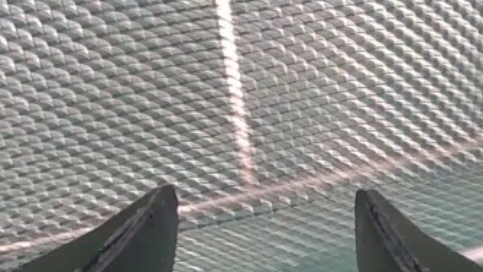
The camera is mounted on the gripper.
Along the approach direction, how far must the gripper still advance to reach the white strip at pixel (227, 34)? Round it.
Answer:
5in in the pointing direction.
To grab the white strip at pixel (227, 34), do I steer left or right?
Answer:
Pretty sure it's left.
